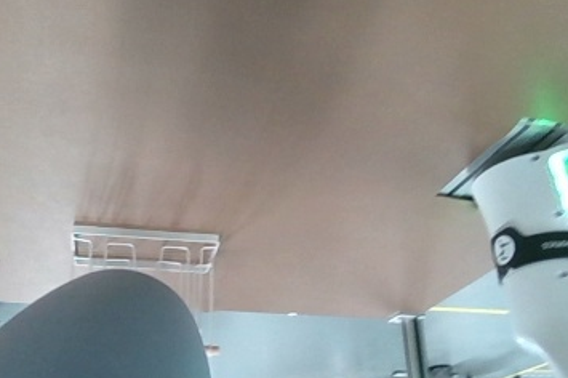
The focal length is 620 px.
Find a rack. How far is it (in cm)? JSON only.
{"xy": [146, 249], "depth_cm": 102.7}
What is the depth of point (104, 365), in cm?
14.2
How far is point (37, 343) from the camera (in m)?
0.146
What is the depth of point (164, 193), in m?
0.875
